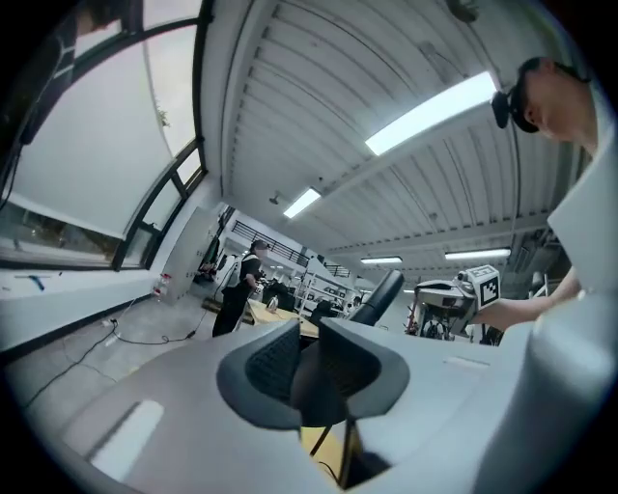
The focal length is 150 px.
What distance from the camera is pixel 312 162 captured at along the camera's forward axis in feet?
6.565

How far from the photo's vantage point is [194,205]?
230.2 centimetres

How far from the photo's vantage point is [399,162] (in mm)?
1479

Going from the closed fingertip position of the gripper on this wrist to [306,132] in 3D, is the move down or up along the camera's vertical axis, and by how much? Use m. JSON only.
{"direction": "up", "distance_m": 1.493}

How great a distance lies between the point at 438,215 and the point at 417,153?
3.993ft

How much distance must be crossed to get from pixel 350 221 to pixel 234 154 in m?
2.687

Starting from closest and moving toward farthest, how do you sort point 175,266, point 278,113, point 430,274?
1. point 278,113
2. point 175,266
3. point 430,274

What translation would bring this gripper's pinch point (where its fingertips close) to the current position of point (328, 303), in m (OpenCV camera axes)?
(0.306, 0.854, 2.112)

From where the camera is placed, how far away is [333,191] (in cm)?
215.9

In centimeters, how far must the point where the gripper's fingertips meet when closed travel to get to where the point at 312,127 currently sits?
202.9

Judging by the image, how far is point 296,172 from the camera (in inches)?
90.04

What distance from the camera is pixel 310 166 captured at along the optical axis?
2.083m

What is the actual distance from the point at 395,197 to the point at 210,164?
332.3 centimetres

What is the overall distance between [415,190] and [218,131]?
9.556 ft

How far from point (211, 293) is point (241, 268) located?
244.9 centimetres

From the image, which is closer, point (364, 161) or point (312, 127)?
point (312, 127)

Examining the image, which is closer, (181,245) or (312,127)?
(312,127)

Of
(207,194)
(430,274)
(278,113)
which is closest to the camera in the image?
(278,113)

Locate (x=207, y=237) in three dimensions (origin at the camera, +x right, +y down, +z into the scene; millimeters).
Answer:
(-2011, -172, 2545)

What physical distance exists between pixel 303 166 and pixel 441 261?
398.2 cm

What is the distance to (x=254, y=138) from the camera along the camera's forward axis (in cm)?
185.1

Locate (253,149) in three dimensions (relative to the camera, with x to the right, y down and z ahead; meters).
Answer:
(-0.914, -1.609, 2.060)

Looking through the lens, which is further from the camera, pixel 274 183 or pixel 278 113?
pixel 274 183

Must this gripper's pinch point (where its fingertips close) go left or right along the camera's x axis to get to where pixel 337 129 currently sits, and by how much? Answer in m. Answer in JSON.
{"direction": "right", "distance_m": 0.321}

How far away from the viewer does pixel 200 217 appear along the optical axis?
233.0 cm

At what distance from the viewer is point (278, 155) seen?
206.5 cm

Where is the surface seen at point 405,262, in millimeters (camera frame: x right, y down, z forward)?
(2817, 483, 3828)
